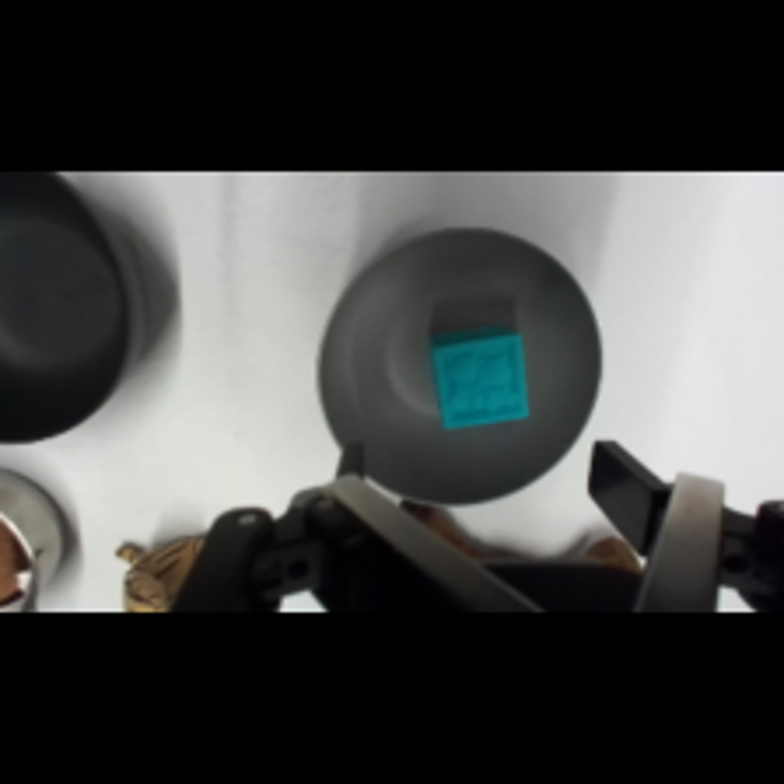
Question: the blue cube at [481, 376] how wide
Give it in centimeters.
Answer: Probably around 5 centimeters.

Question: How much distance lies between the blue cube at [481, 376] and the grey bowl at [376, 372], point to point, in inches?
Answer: Somewhere around 3 inches.

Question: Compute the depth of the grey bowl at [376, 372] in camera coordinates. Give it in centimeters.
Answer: Roughly 31 centimeters from the viewpoint.

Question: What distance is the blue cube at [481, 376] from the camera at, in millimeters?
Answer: 280 millimeters from the camera.

